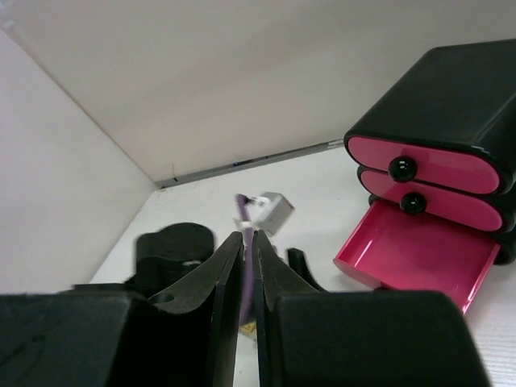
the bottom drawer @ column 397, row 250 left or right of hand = Right
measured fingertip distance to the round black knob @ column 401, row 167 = 26 cm
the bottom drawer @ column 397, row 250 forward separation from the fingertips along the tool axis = 14 cm
